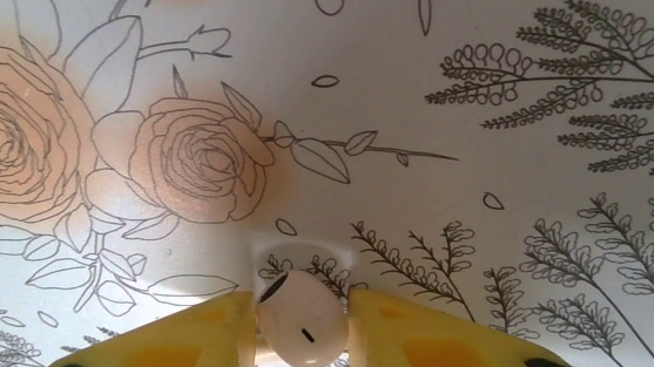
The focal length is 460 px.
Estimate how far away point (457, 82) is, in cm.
7.3
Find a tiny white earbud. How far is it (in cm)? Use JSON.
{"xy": [301, 318], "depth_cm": 8.2}
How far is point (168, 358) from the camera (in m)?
0.071
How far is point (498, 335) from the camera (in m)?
0.070
